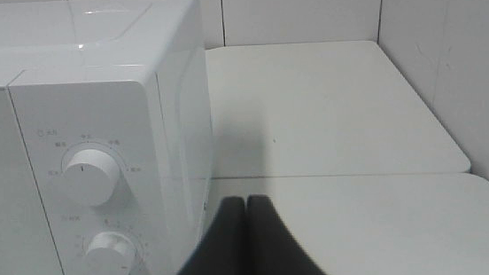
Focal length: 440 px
<question>Does the timer knob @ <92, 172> fall inside the right half of the frame?</question>
<answer>No.</answer>
<question>Is the claim 'the timer knob is not on the right side of the photo' correct?</question>
<answer>Yes.</answer>
<question>If the robot turned its wrist camera as little as possible so that the microwave @ <82, 126> just slipped out of view, would it turn left or right?</question>
<answer>Right.</answer>
